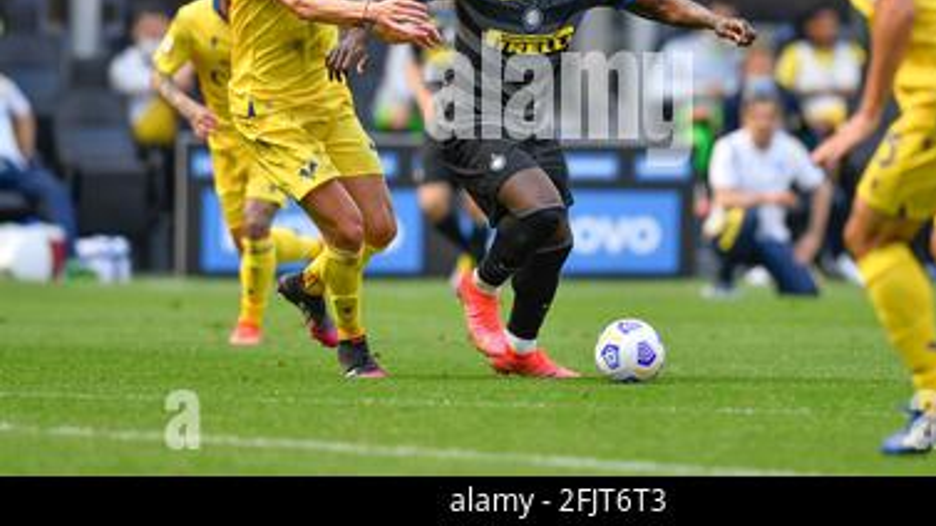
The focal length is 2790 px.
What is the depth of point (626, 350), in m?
13.05
